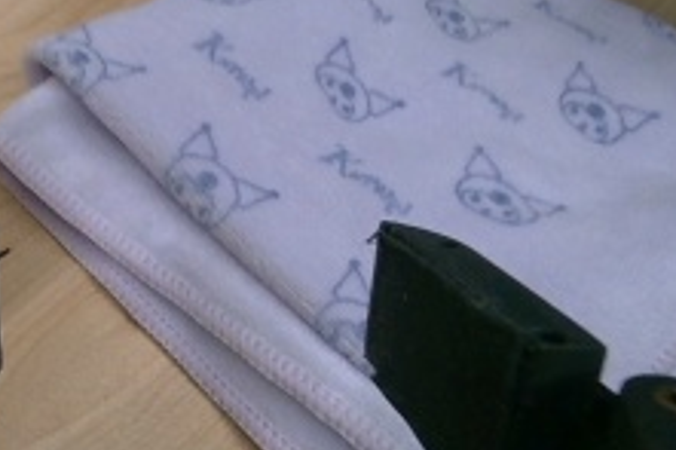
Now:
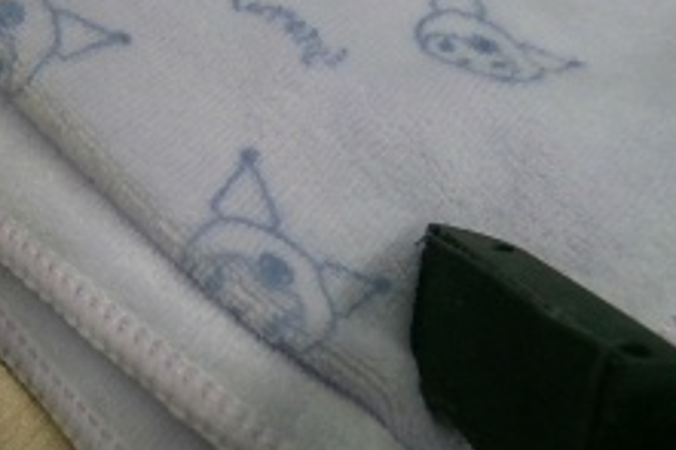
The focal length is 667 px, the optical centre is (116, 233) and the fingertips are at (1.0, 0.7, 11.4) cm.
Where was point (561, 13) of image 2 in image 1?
[552, 174]
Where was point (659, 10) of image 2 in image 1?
[621, 171]
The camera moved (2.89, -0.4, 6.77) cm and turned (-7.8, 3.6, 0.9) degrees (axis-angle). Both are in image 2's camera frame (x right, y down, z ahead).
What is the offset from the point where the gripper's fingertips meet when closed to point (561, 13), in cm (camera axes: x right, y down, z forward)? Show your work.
In image 1: (552, 174)
Lens distortion: small
Without the rotation = (552, 174) rotated by (7.8, -3.6, -0.9) degrees = (501, 78)
Parallax in y = 78 - 13 = 65 px
Pixels from centre = 78 - 233 = -155 px
Depth = (focal length · move down - pixels from centre · move ahead) / parallax = (667 · (-0.4) - (-155) · 6.77) / 65 = (-266.8 - (-1049.35)) / 65 = 782.55 / 65 = 12.0 cm
Right of the camera = (x - centre x) · depth / focal length = (561 - 116) · 12.0 / 667 = 8.0 cm
Down from the camera = (y - centre y) · depth / focal length = (13 - 233) · 12.0 / 667 = -4.0 cm
Offset = (right, down, depth) - fingertips = (8.0, -4.0, 12.0) - (1.0, 0.7, 11.4) = (7.0, -4.7, 0.6) cm
Between the fingers? no
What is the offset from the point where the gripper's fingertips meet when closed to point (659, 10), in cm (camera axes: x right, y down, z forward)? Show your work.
In image 1: (621, 171)
Lens distortion: small
Without the rotation = (621, 171) rotated by (7.8, -3.6, -0.9) degrees = (567, 75)
Parallax in x = 567 - 659 = -92 px
Pixels from centre = 567 - 116 = 451 px
Depth = (focal length · move right - pixels from centre · move ahead) / parallax = (667 · 2.89 - 451 · 6.77) / (-92) = (1927.63 - 3053.27) / (-92) = -1125.64 / (-92) = 12.2 cm
Right of the camera = (x - centre x) · depth / focal length = (659 - 116) · 12.2 / 667 = 9.9 cm
Down from the camera = (y - centre y) · depth / focal length = (10 - 233) · 12.2 / 667 = -4.1 cm
Offset = (right, down, depth) - fingertips = (9.9, -4.1, 12.2) - (1.0, 0.7, 11.4) = (8.9, -4.8, 0.8) cm
Between the fingers? no
